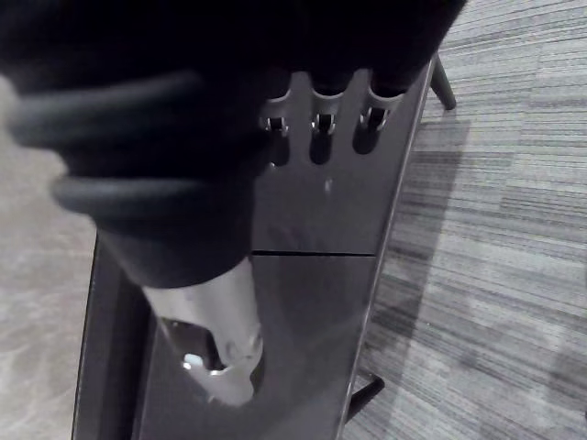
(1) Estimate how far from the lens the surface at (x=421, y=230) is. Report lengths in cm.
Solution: ~63.5 cm
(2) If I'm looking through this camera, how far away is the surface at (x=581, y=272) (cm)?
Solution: ~44.8 cm
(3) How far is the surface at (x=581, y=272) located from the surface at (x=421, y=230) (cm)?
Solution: ~26.7 cm
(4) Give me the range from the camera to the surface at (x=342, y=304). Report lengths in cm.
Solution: ~36.6 cm
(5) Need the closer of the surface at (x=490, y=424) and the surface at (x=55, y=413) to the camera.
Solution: the surface at (x=55, y=413)
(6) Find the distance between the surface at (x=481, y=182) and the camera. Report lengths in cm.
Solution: ~56.3 cm
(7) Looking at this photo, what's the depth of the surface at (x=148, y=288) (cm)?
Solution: ~6.2 cm
